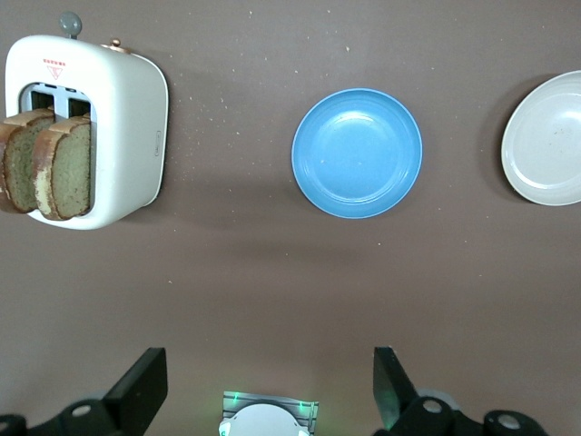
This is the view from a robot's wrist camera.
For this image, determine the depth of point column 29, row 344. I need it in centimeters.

69.1 cm.

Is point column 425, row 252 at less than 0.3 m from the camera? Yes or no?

No.

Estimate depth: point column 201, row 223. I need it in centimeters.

60.3 cm.

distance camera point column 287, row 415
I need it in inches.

27.7 in.

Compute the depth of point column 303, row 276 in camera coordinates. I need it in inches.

24.8 in.

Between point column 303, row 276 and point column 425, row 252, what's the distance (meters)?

0.217 m.

